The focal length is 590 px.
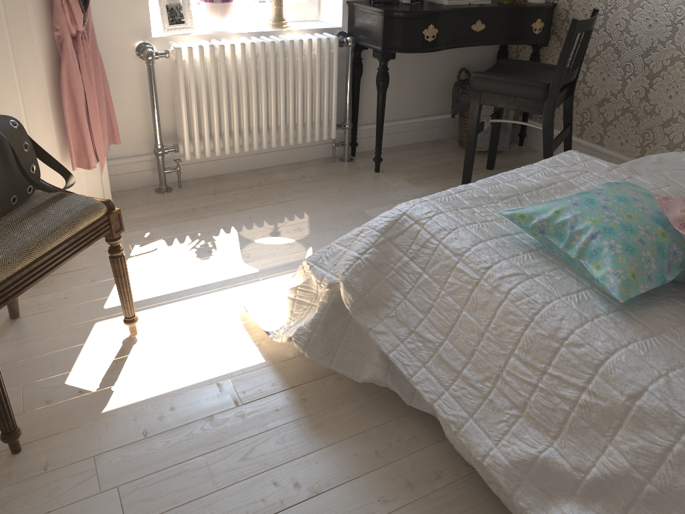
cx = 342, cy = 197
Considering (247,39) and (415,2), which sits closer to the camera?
(247,39)

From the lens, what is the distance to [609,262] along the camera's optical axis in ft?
3.81

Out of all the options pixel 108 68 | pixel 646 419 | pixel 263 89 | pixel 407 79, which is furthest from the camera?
pixel 407 79

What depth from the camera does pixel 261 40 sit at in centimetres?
270

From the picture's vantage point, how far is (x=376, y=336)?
143cm

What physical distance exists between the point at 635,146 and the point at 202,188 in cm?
214

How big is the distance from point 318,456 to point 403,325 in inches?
14.8

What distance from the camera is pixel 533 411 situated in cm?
112

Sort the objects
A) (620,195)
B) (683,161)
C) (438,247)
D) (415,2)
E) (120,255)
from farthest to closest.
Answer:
(415,2) → (683,161) → (120,255) → (438,247) → (620,195)

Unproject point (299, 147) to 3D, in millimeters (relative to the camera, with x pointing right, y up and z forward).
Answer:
(-231, 267, 3160)

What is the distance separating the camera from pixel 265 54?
277cm

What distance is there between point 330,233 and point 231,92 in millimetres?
819

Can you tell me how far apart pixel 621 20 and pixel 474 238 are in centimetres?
205

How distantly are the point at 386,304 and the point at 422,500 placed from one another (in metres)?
0.45

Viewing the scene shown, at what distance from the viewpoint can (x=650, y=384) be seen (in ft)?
3.21

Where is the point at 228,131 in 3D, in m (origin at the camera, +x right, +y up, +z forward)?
(-0.53, 0.31, 2.76)

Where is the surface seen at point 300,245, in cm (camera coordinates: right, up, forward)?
(-17, -19, 236)

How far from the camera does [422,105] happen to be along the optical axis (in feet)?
11.4

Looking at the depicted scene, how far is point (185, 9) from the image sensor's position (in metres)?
2.70

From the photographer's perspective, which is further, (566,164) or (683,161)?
(683,161)

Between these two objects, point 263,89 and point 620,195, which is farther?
point 263,89

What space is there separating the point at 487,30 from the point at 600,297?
211 cm

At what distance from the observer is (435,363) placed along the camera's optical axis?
133 cm
